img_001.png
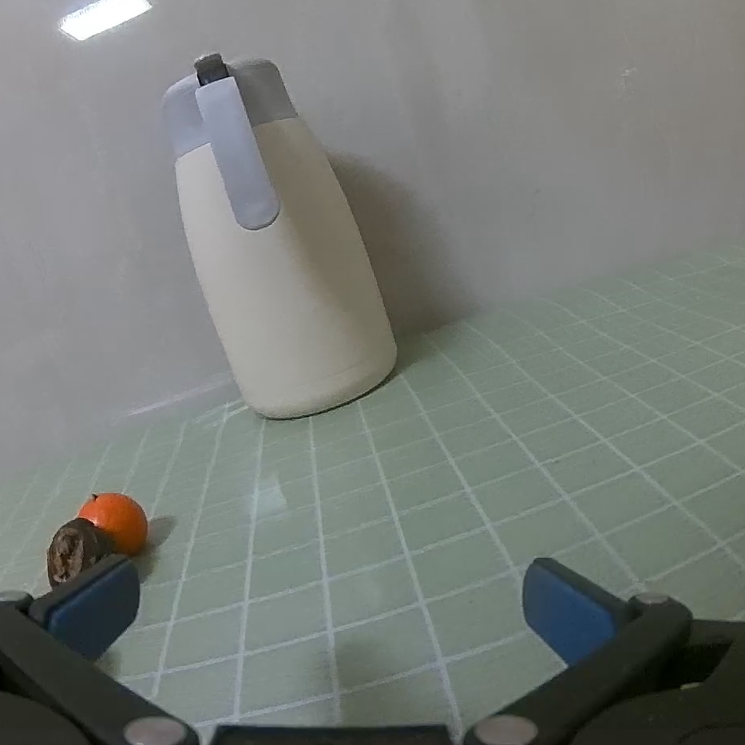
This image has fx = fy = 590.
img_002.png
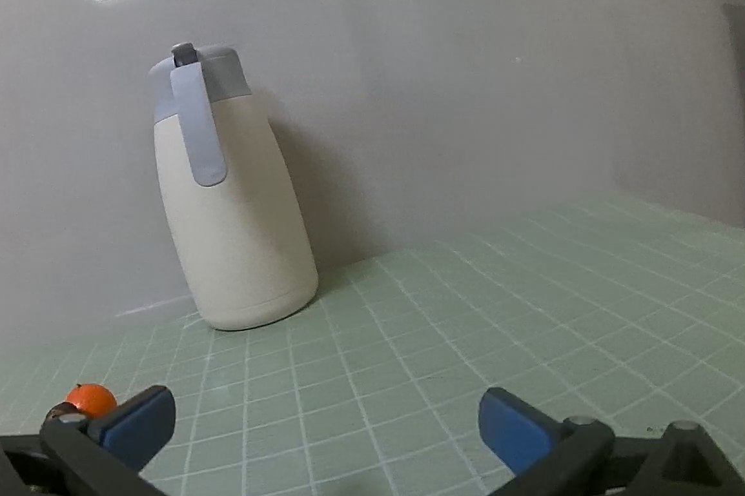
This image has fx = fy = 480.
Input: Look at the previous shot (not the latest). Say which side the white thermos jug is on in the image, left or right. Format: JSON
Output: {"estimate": "left"}
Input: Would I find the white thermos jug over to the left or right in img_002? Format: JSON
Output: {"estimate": "left"}
